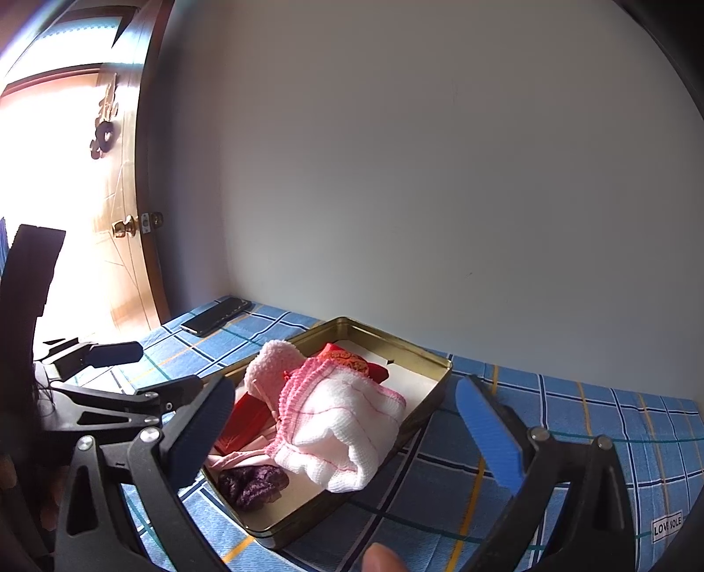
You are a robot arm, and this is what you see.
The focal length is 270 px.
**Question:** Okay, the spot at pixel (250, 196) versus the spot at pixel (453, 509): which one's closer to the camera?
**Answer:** The spot at pixel (453, 509)

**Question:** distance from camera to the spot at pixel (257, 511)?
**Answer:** Approximately 17.2cm

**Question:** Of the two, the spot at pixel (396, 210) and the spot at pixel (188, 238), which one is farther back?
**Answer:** The spot at pixel (188, 238)

